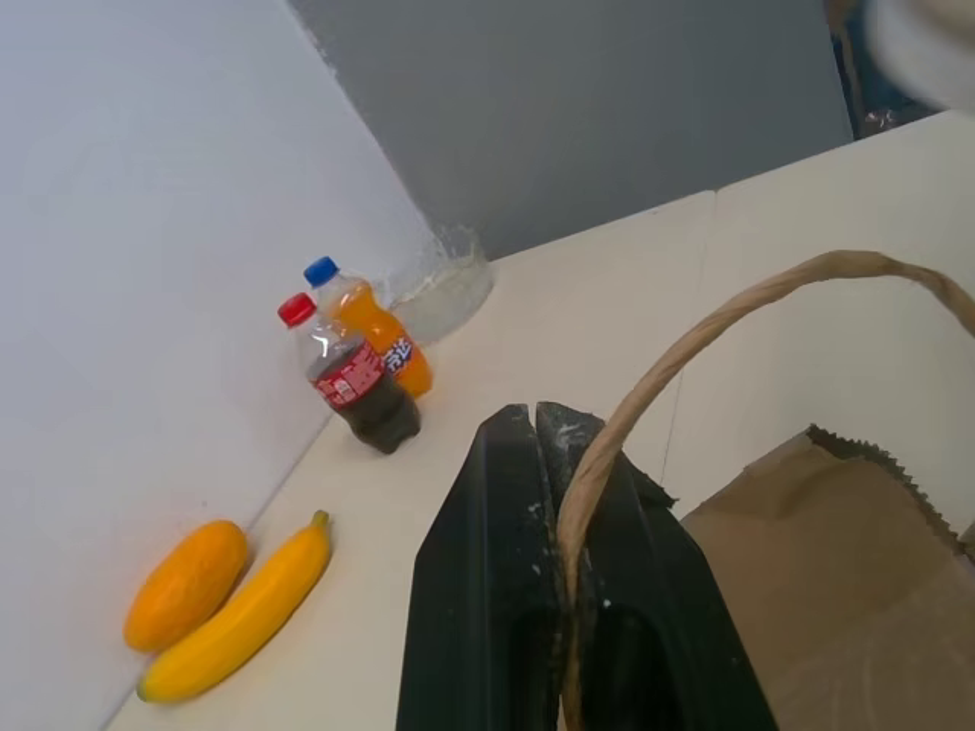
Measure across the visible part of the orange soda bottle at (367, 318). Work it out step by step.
Physical size ≈ 15.5 cm
Edges: (308, 266), (431, 375)
Apparent size = √((431 − 308)² + (375 − 266)²) = 164 px
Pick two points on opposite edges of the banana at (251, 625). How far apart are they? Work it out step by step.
Physical size ≈ 3.9 cm
Edges: (228, 600), (266, 641)
Apparent size = √((266 − 228)² + (641 − 600)²) = 56 px
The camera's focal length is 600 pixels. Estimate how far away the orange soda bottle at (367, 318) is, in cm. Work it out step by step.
Depth = focal length × physical size ÷ apparent size = 600 × 15.5 ÷ 164 = 56.7 cm
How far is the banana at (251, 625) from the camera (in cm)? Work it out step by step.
Depth = focal length × physical size ÷ apparent size = 600 × 3.9 ÷ 56 = 41.8 cm
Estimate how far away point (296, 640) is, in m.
0.412
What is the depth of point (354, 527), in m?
0.477
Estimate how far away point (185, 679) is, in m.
0.410
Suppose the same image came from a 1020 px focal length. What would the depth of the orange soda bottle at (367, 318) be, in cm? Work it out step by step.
Depth = focal length × physical size ÷ apparent size = 1020 × 15.5 ÷ 164 = 96.4 cm
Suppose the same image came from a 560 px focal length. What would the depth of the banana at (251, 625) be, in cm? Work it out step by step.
Depth = focal length × physical size ÷ apparent size = 560 × 3.9 ÷ 56 = 39.0 cm
